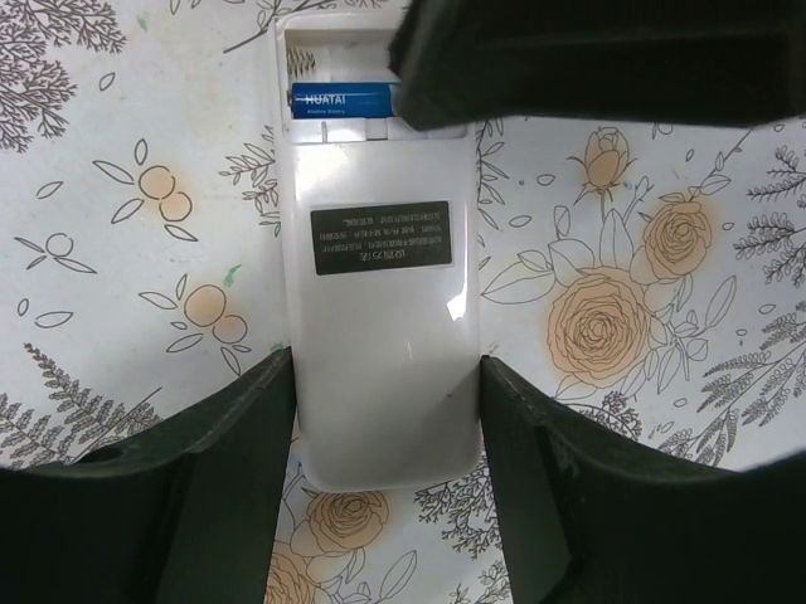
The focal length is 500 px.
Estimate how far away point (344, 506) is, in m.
0.163
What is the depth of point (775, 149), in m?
0.171
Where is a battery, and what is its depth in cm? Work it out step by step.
Pixel: (315, 100)
Opposite edges: (290, 100), (391, 100)
Size in the image = 391 - 290 = 101 px
Real size ≈ 2.6 cm
Distance = focal length × real size / size in the image = 500 × 2.6 / 101 = 12.9 cm
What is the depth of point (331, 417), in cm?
13.8
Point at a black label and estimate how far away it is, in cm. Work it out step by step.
Pixel: (401, 235)
Opposite edges: (314, 243), (450, 231)
Size in the image = √((450 - 314)² + (243 - 231)²) = 137 px
Real size ≈ 3.6 cm
Distance = focal length × real size / size in the image = 500 × 3.6 / 137 = 13.1 cm
